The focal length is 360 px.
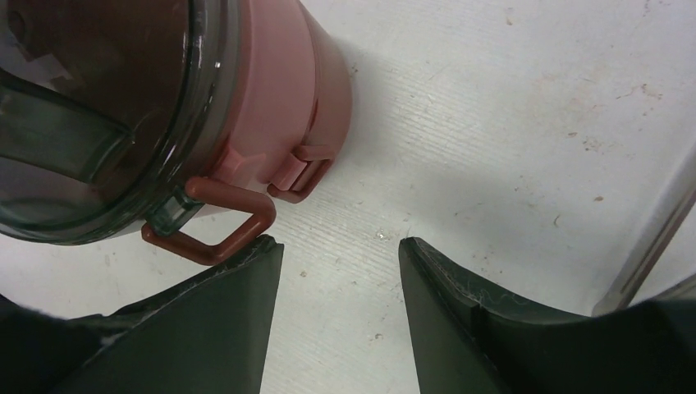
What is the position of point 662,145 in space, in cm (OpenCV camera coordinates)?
(20.0, -3.2, 22.2)

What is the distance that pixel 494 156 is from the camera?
0.817 ft

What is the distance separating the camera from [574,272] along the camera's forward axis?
241 mm

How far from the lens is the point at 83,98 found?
0.344 ft

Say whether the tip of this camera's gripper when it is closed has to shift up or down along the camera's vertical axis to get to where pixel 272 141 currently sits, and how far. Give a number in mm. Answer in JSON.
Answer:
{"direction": "up", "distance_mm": 41}

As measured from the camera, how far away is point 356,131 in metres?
0.27

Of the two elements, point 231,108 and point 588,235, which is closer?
point 231,108

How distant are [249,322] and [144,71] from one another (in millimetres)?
80

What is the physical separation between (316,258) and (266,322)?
16.8 cm

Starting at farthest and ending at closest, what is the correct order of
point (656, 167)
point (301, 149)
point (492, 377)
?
point (656, 167), point (301, 149), point (492, 377)

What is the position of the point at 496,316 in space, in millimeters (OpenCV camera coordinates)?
(27, 21, 63)

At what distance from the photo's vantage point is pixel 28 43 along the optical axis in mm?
100

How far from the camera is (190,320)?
0.222 feet

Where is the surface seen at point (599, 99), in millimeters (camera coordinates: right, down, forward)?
(165, -63, 229)

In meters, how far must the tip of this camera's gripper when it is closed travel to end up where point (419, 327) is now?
0.05

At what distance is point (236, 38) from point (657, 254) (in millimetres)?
276

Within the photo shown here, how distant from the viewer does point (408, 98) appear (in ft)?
0.86

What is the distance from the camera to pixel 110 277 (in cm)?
35.5

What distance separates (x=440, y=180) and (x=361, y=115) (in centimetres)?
7.7

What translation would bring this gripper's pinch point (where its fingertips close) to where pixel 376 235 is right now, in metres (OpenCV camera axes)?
(0.027, 0.012, 0.128)

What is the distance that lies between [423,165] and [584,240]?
4.69 inches

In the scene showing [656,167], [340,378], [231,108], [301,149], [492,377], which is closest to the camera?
[492,377]

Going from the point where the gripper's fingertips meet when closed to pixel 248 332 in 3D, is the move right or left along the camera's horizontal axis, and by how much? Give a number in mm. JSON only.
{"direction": "left", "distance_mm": 25}

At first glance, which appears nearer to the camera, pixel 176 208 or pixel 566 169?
pixel 176 208

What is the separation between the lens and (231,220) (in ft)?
1.02

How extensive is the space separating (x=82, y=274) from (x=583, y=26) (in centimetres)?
48.8

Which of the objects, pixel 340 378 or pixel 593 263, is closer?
pixel 593 263
